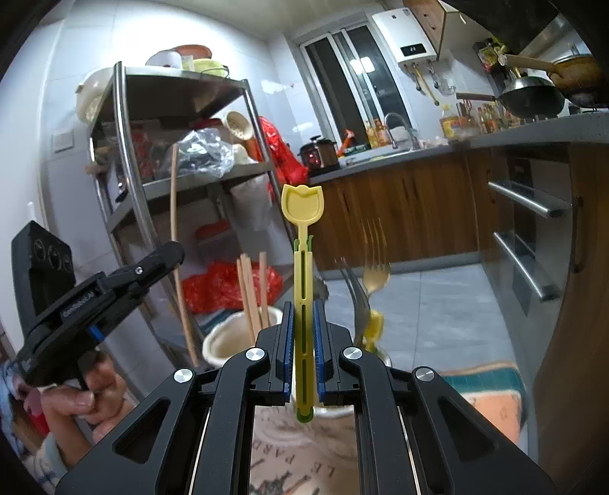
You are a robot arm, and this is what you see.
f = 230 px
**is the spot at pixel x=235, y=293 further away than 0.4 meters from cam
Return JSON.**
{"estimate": true}

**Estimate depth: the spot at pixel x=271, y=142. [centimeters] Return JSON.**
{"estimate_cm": 132.5}

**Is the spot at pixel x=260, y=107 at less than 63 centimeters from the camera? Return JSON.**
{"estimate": false}

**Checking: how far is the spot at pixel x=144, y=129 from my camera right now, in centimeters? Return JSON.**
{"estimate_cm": 55.3}

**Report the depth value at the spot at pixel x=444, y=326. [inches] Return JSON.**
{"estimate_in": 36.5}

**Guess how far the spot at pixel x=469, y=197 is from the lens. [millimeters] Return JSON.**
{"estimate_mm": 1144}

